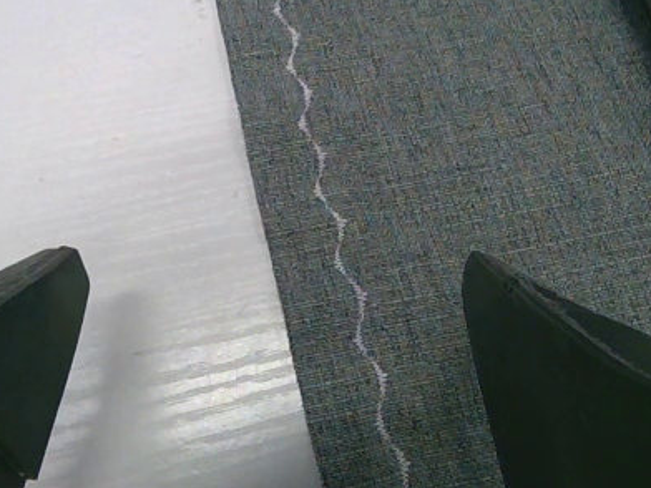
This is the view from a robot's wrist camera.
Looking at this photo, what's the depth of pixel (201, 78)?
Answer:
Approx. 0.199 metres
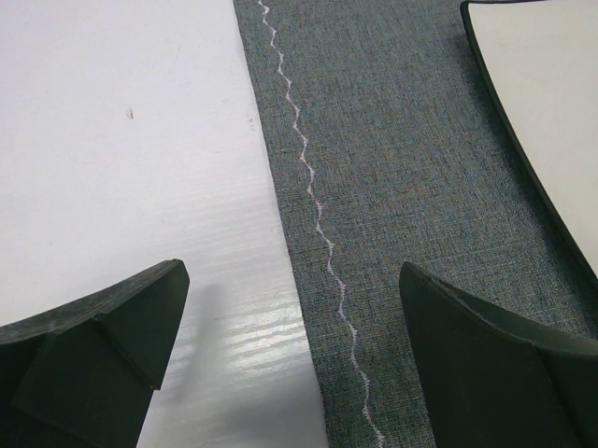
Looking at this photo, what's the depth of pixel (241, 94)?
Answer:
Approx. 0.221 metres
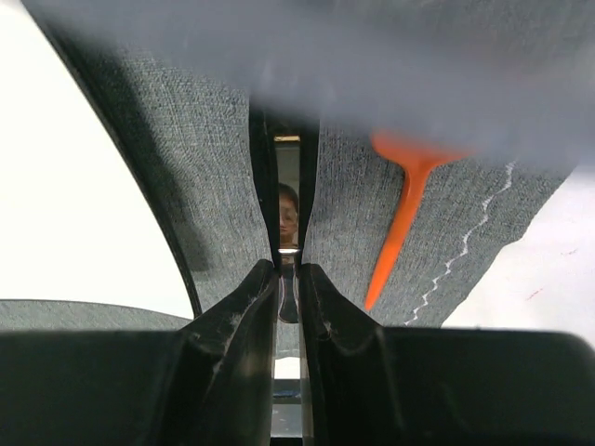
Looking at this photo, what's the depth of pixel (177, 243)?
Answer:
Approx. 0.152 metres
